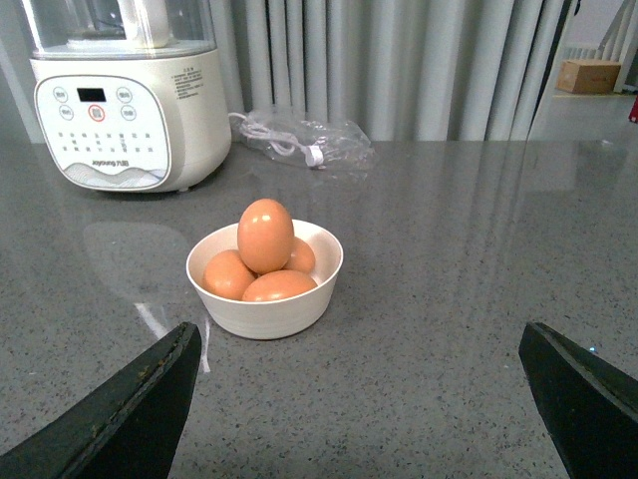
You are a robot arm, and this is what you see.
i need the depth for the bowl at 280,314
26.4 cm
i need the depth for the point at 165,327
30.1 cm
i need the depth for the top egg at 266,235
27.9 cm
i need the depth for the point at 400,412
23.5 cm
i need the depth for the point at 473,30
64.9 cm
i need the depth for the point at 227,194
52.1 cm
